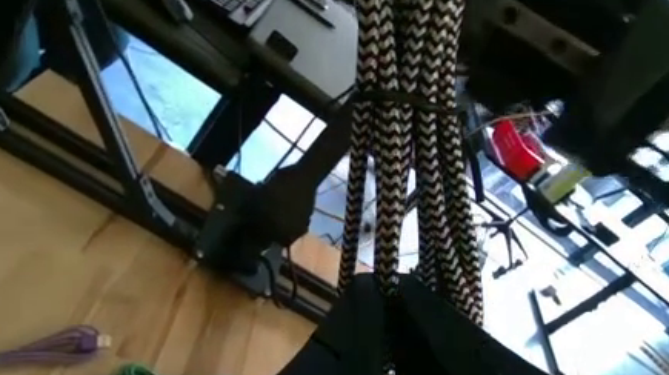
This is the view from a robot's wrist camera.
I need to know which of the point at (0, 255) and the point at (566, 332) is farther from the camera. Use a full sentence.
Between the point at (0, 255) and the point at (566, 332), the one lying at greater depth is the point at (566, 332).
How big is the depth gap between the point at (586, 42) and the point at (420, 71)? Use a full sentence.
Measured from the camera, the point at (586, 42) sits behind the point at (420, 71) by 8 cm.
In three-dimensional space, how far apart are the point at (497, 305) and the point at (326, 338)? Use a full sentence.
As the crow flies, the point at (497, 305) to the point at (326, 338) is 332 cm.
Camera distance of the point at (326, 338)? Use a full sentence.
The point at (326, 338) has a depth from the camera of 7 cm.
